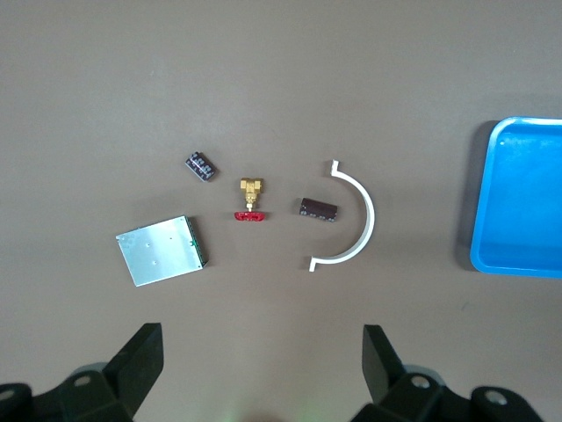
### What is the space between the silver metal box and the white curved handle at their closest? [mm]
184 mm

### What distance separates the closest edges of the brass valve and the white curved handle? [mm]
112 mm

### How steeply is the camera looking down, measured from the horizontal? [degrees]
80 degrees

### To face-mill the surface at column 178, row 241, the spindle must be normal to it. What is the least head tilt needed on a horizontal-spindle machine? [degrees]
89 degrees

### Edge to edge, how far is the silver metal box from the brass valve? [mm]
102 mm

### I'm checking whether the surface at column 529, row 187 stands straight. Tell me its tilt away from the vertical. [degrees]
90 degrees

